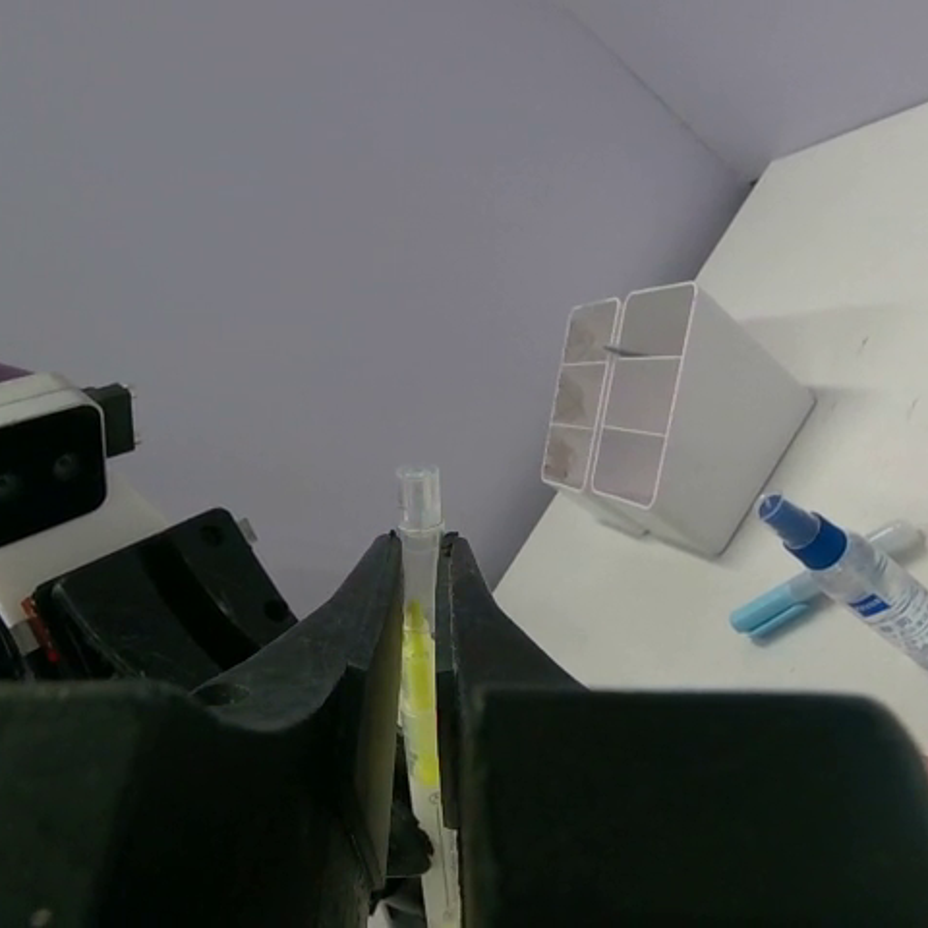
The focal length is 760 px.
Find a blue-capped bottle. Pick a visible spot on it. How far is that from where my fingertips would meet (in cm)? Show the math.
Where the fingertips would meet: at (422, 556), depth ~ 14.9 cm
Blue-capped bottle: at (849, 569), depth ~ 34.0 cm
Forward = object depth - fingertip depth = 34.0 - 14.9 = 19.1 cm
Right of the fingertips ~ 18.5 cm
Down from the fingertips ~ 3.1 cm
Total distance = sqrt(forward**2 + right**2 + down**2) = sqrt(19.1**2 + 18.5**2 + 3.1**2) = 26.8 cm
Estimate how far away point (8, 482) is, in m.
0.218
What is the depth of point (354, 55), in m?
0.763
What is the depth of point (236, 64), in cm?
72.8
